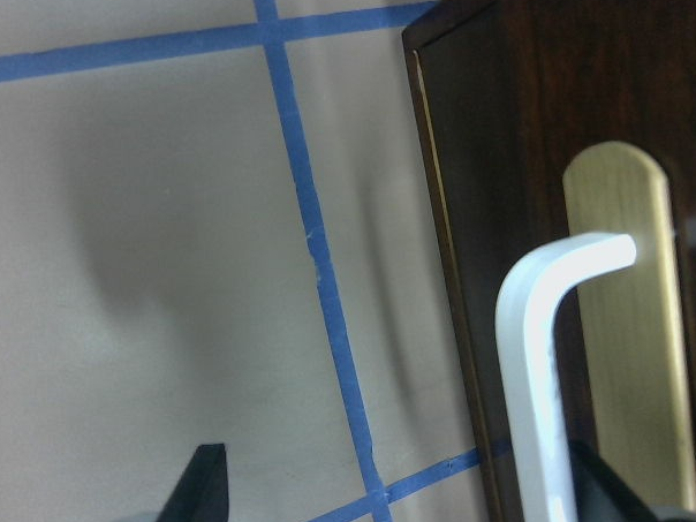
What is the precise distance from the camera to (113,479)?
26.2cm

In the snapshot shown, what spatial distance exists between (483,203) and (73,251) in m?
0.186

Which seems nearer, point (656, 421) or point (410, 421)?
point (656, 421)

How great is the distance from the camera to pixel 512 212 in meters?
0.227

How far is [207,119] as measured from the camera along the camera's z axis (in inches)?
9.84

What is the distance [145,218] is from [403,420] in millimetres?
177

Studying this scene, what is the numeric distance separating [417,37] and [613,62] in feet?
0.409

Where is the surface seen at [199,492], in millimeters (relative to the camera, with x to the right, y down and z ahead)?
(-33, 52, 120)

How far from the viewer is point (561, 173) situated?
0.601ft

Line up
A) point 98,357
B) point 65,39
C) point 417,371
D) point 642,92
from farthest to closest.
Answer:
1. point 417,371
2. point 98,357
3. point 65,39
4. point 642,92

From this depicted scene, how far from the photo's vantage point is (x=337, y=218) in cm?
27.7

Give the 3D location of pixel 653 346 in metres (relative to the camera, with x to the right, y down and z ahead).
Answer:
(0.089, 0.025, 0.156)

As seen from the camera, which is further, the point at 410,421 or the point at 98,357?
the point at 410,421

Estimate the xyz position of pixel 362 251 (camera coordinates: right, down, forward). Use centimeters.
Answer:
(0.8, -0.5, 28.4)

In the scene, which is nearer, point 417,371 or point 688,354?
point 688,354

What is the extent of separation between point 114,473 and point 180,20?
0.705ft

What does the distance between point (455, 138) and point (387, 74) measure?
0.173ft

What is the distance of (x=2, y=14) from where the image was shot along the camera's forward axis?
219 mm

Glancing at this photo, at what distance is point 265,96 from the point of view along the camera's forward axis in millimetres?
257

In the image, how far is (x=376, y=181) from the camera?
0.281 metres

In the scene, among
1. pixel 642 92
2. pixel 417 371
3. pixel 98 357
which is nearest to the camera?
pixel 642 92

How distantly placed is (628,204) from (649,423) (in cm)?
6.8

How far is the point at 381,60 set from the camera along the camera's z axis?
27.2 cm
